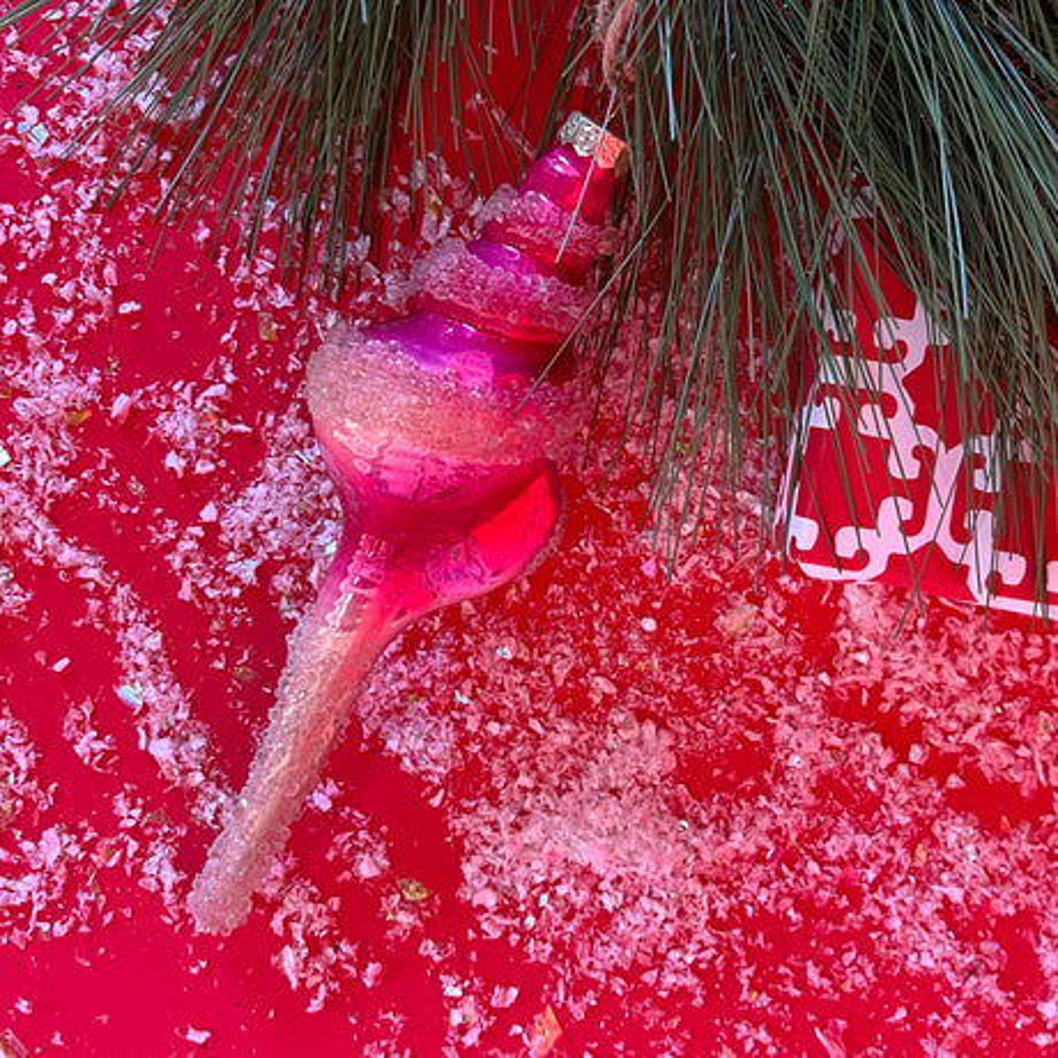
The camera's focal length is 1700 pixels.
how far away is the pink glass ornament from the camera in this shot
Measure in m.
~0.286 metres
how far away is the ornament metal cap from the camera in this shot
Measure in m.
~0.270 metres
In the real world, how wide is the pink glass ornament in m?
~0.045 metres
How long would the pink glass ornament be if I held it up to a ruler in m?
~0.151 metres
Quick question, how long is the ornament metal cap in m?
~0.012 metres
